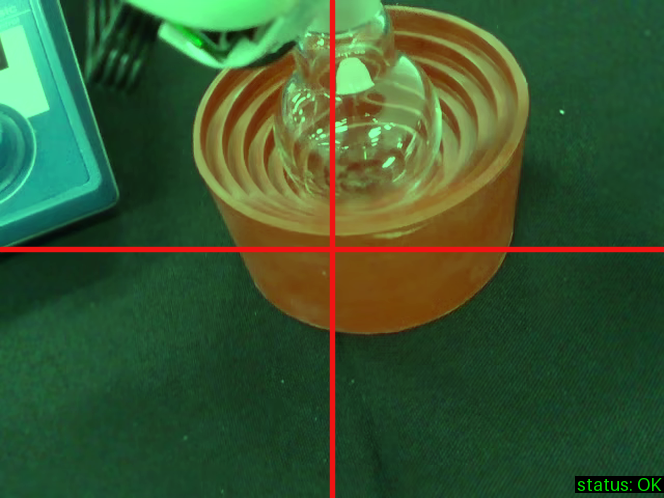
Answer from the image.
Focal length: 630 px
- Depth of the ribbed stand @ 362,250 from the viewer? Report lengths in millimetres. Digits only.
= 156
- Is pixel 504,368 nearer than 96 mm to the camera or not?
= no
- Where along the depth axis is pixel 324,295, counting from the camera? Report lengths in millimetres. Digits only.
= 176
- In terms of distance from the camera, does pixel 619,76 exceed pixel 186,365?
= yes
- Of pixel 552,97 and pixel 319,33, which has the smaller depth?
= pixel 319,33
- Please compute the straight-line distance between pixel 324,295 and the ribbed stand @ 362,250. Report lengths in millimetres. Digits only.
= 25
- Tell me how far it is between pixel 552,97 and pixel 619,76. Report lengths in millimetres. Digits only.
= 27
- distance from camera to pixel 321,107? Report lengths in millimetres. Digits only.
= 172
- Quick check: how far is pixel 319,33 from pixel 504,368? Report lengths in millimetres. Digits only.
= 102
